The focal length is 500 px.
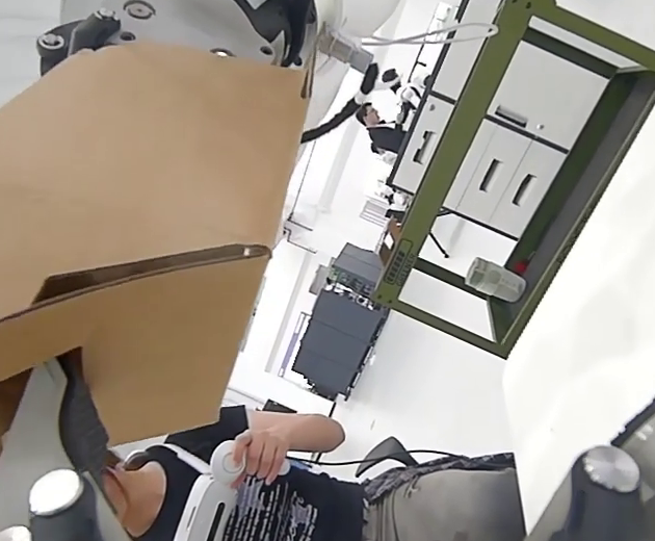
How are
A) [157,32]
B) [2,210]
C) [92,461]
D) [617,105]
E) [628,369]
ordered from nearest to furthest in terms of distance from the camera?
1. [92,461]
2. [2,210]
3. [157,32]
4. [628,369]
5. [617,105]

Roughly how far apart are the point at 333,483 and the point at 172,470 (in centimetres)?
31.6

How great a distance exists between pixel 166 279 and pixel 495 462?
89.8 centimetres

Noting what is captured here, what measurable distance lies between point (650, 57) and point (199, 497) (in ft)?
3.670

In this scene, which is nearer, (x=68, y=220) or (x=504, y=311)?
(x=68, y=220)

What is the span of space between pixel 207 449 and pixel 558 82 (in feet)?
4.417

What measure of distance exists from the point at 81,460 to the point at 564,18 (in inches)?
41.30

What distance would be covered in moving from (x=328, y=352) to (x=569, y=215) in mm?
4803

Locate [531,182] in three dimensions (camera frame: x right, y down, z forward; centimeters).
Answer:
(71.3, -31.3, 180.6)

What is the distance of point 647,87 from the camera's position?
3.479ft

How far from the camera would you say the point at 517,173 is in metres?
1.815

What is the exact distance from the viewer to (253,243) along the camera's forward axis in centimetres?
11.9

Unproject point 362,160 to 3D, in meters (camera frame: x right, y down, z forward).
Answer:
(0.317, -1.231, 5.879)

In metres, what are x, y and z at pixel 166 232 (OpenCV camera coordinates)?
(-0.039, -0.008, 0.118)

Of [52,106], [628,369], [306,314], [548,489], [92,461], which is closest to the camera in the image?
[92,461]

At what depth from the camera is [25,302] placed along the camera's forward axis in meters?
0.103

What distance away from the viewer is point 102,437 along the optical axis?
4.12 inches

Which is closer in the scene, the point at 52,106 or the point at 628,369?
the point at 52,106

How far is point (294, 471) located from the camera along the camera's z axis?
3.154 feet

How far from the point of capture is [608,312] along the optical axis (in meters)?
0.444

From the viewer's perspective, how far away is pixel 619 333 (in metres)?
0.411

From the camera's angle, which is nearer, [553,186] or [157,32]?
[157,32]

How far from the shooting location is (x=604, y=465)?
0.246ft
